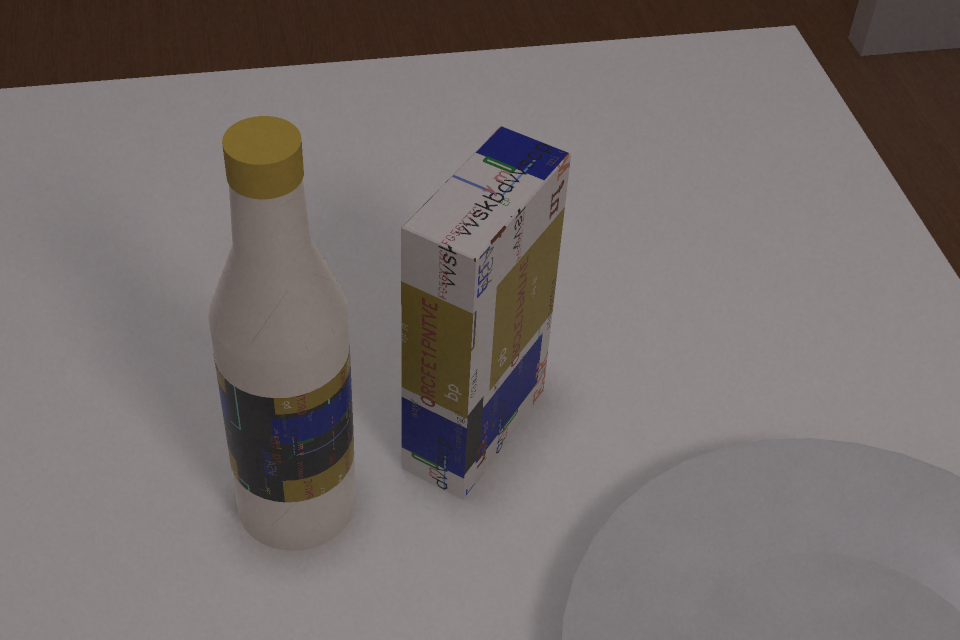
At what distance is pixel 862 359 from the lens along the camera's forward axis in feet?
2.46

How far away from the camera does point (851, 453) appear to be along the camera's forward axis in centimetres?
67.1

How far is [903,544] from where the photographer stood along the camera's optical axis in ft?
2.14

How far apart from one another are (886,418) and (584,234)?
0.703 ft

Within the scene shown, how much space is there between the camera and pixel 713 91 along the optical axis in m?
0.93

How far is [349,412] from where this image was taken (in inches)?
23.77

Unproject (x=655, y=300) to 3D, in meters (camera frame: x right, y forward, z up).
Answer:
(0.104, 0.776, 0.012)

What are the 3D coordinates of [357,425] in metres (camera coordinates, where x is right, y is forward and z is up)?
(-0.066, 0.700, -0.057)

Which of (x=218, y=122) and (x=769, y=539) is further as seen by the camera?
(x=218, y=122)

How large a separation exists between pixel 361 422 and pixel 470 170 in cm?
17.7

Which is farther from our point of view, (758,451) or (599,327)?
(599,327)

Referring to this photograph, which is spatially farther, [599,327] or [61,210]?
[61,210]

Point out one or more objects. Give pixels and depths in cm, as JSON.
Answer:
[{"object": "box", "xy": [478, 306], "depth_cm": 57.2}]

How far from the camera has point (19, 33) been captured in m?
2.57

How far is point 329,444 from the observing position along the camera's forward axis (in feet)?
1.96

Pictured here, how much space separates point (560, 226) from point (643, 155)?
261 millimetres

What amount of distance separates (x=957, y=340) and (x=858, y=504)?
0.516ft

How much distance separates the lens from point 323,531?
2.097ft
